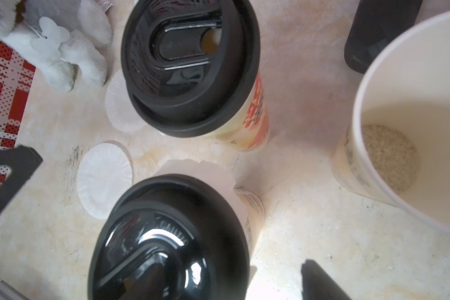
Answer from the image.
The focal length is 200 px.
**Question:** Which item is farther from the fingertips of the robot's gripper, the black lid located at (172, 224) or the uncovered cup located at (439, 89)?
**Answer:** The uncovered cup

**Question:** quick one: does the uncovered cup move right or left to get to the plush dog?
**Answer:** Left

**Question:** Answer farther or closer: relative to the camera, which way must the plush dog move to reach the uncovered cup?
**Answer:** Closer

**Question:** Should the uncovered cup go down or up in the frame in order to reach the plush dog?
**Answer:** Up

